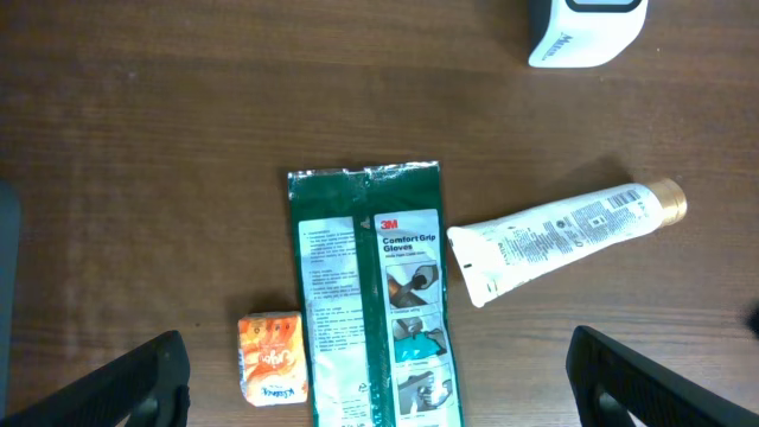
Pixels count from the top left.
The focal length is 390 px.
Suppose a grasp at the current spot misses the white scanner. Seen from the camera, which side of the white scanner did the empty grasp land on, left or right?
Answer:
left
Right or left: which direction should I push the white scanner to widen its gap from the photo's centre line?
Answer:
right
